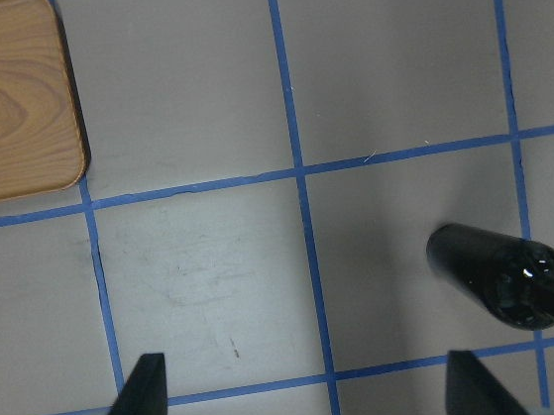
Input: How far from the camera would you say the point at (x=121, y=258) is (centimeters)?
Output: About 51.7 cm.
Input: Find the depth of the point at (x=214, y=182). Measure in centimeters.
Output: About 51.0 cm.
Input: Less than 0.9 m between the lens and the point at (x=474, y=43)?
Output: Yes.
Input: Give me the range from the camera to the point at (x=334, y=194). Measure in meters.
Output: About 0.513 m.
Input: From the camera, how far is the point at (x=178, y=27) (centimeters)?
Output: About 49.4 cm.
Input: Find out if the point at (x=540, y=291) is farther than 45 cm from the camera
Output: No.
